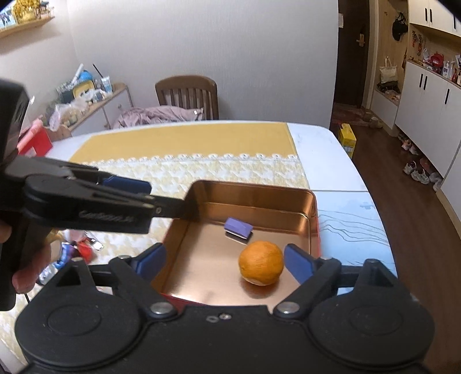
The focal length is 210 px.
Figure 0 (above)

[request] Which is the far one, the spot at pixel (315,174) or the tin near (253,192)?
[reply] The spot at pixel (315,174)
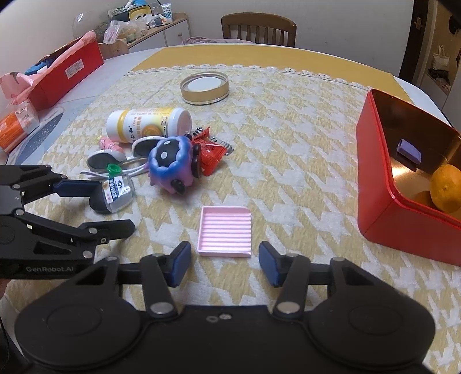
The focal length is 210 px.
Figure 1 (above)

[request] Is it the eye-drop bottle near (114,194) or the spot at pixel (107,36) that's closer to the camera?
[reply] The eye-drop bottle near (114,194)
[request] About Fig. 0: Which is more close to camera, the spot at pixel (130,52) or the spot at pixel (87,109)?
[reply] The spot at pixel (87,109)
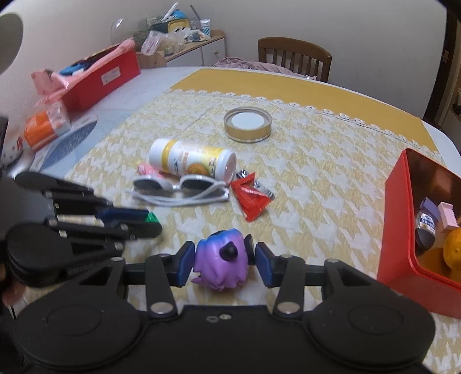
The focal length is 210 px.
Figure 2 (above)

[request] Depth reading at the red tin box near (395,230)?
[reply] 0.169 m
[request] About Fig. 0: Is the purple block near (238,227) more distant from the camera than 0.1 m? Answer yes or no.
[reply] Yes
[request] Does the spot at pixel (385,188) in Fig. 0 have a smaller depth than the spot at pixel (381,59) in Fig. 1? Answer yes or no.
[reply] No
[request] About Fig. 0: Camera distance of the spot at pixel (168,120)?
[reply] 1.055 m
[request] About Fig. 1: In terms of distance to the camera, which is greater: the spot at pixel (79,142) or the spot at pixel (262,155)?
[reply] The spot at pixel (79,142)
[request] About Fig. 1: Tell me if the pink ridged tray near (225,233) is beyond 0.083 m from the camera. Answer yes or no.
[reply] Yes
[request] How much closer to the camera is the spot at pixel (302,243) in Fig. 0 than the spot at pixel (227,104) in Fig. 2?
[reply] 0.112 m
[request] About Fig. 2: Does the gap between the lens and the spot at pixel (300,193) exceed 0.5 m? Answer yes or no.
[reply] No
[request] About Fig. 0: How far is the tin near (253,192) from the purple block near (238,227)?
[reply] 0.057 m
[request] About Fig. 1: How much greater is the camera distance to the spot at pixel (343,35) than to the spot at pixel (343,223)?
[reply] 0.605 m
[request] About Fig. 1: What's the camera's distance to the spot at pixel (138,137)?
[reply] 0.231 m
